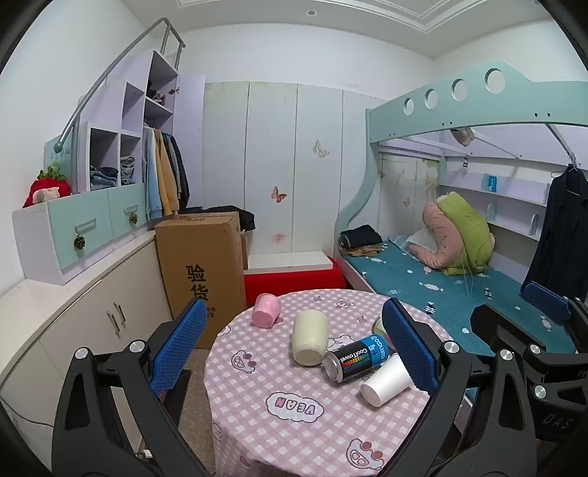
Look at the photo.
Not the length, the width: how wide is the pink cup seen at (x=266, y=310)?
[A] 6.9 cm
[B] 10.2 cm
Answer: A
The blue mattress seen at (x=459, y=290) or the cream cup seen at (x=311, y=338): which one is farther away from the camera?
[A] the blue mattress
[B] the cream cup
Answer: A
Report the depth value at the white paper cup seen at (x=386, y=382).
[A] 16.8 cm
[B] 28.4 cm
Answer: B
Estimate how far from the lens the red stool is.
[A] 160.7 cm
[B] 114.4 cm
Answer: A
Give an estimate of the distance between the cream cup seen at (x=311, y=338) and the cardboard box seen at (x=202, y=272).
[A] 42.7 cm
[B] 90.2 cm
Answer: B
